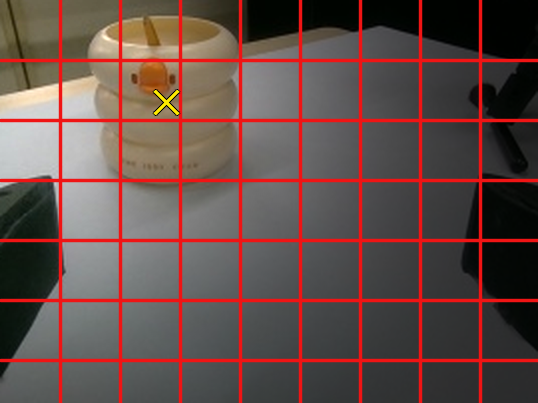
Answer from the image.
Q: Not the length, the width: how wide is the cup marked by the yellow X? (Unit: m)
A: 0.096 metres
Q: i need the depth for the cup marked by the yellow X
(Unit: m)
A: 0.272 metres
